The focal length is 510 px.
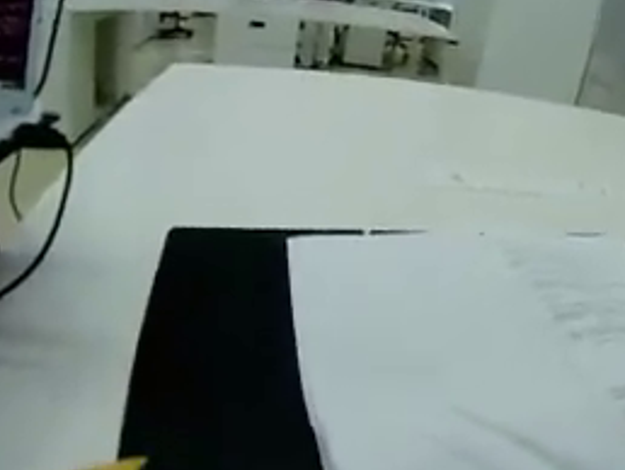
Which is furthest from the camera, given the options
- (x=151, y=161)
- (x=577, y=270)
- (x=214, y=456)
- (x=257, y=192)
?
(x=151, y=161)

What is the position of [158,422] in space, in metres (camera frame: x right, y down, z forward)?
(-0.094, 0.106, 0.274)

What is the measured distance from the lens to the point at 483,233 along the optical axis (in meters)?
0.476

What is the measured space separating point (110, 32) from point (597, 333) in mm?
3476

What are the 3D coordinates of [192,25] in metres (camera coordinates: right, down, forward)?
(-1.454, -2.286, 5.303)

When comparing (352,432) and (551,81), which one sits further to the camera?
(551,81)

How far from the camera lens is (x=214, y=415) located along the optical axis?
0.923 feet

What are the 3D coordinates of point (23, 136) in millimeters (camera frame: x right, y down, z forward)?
(-199, -62, 298)

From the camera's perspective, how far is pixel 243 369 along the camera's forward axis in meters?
0.317

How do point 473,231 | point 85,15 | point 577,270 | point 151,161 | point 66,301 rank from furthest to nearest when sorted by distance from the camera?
1. point 85,15
2. point 151,161
3. point 473,231
4. point 577,270
5. point 66,301

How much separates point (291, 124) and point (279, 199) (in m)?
0.258

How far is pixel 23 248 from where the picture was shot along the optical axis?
1.366ft

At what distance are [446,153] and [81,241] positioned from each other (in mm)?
497

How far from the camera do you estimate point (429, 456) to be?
0.255 metres

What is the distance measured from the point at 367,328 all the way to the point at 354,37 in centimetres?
487.7

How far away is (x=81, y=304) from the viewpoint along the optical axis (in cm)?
35.8

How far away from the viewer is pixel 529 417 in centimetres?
27.3

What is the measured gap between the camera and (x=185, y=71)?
101.6 cm

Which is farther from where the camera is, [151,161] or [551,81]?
[551,81]

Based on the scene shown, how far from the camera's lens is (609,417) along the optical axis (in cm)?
26.6

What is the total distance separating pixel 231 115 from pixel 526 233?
48.9 centimetres

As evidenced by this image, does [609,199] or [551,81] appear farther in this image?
[551,81]

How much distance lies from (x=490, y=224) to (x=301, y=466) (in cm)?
35.6
